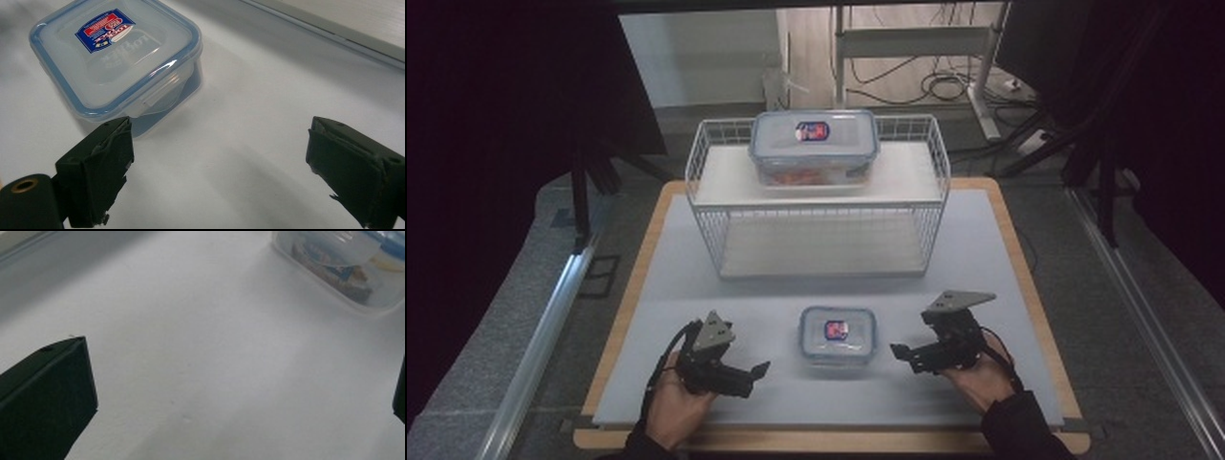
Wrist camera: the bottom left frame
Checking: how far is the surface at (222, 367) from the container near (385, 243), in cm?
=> 8.5 cm
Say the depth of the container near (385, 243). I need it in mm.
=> 117 mm
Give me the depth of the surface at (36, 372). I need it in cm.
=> 7.1 cm
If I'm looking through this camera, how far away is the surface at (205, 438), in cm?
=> 12.8 cm
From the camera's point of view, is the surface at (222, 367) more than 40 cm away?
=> no
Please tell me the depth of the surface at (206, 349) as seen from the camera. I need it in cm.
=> 15.2 cm
